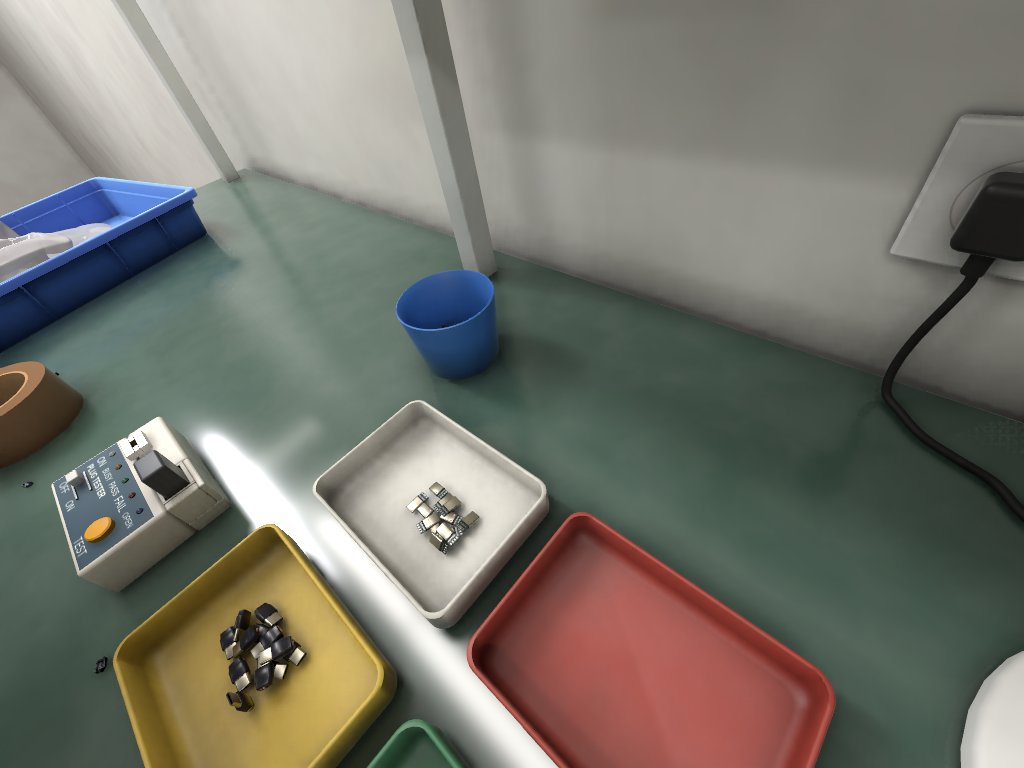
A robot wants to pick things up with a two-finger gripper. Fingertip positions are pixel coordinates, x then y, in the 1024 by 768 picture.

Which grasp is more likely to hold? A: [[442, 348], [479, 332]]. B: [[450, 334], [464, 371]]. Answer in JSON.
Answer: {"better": "B", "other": "too_narrow"}

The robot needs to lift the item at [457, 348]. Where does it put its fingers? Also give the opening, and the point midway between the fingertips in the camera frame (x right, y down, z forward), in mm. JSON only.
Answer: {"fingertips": [[413, 361], [507, 329]], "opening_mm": 90, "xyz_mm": [-46, -35, 391]}

